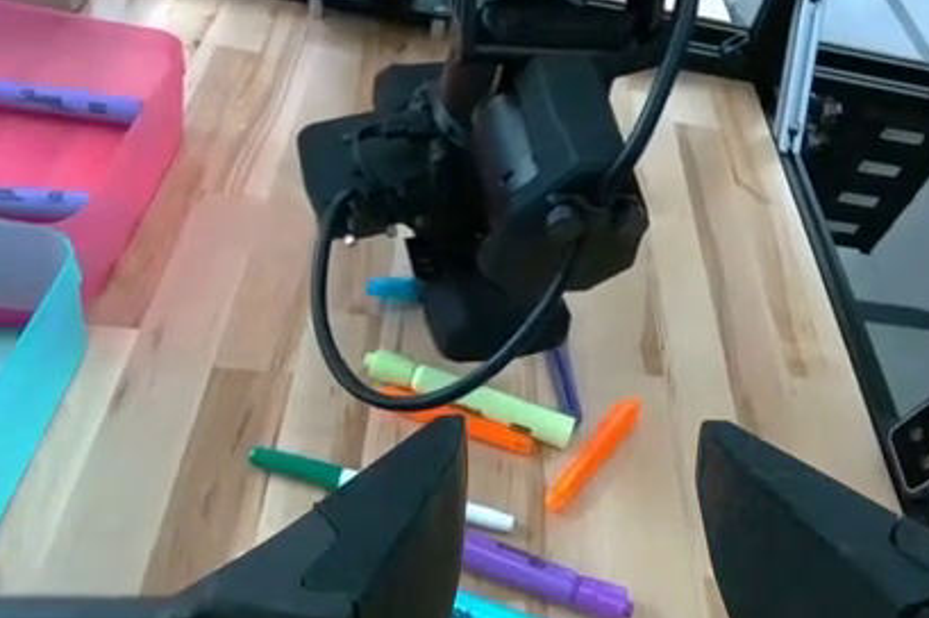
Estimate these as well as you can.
If I widen the canvas only on the side where the green marker located at (391,369) lies relative to the gripper, do I extend the left or right edge?
[A] left
[B] right
[A]
With respect to the green marker located at (391,369), does a rightward slide of the gripper in the camera image move it toward it or away from it?
[A] toward it
[B] away from it
[B]
